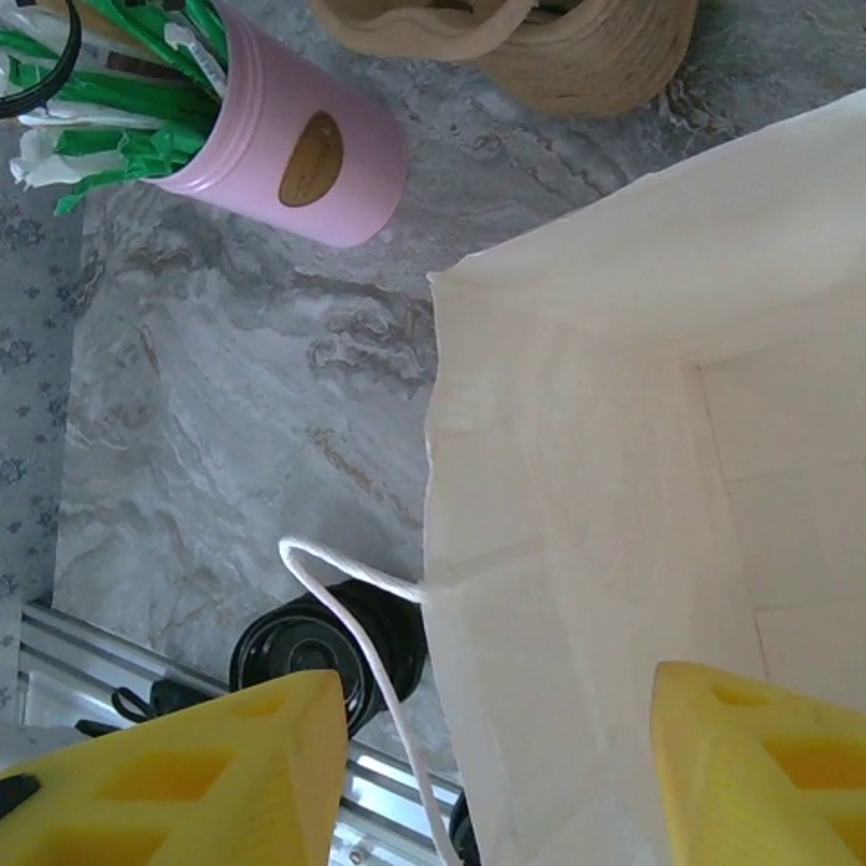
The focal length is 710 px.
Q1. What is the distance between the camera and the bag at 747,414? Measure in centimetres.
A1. Approximately 38.3 centimeters

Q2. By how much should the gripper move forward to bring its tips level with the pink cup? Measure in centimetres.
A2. Approximately 36.5 centimeters

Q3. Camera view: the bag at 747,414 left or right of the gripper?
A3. Right

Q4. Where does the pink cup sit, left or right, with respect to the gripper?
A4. Left

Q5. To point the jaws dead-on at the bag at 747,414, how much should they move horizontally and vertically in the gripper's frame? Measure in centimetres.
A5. Right: 14.0 centimeters and down: 8.2 centimeters

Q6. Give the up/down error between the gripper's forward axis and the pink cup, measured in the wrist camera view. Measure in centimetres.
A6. Up: 4.5 centimeters

